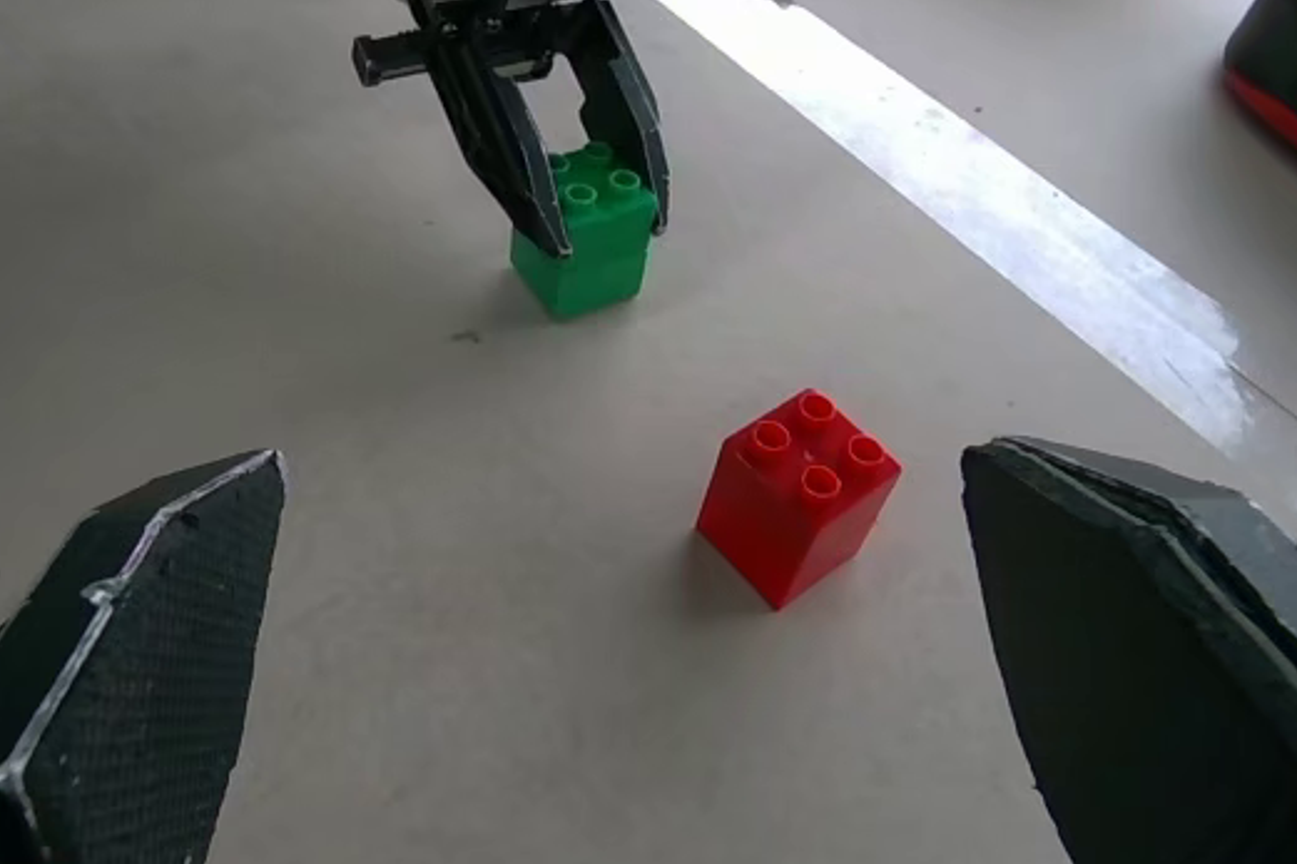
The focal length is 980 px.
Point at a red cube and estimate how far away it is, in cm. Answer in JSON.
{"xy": [802, 481], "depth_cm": 21.0}
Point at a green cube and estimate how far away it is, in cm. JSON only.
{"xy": [611, 207], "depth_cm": 27.6}
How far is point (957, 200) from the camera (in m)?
0.341
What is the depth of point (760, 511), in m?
0.221
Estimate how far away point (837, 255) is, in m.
0.318
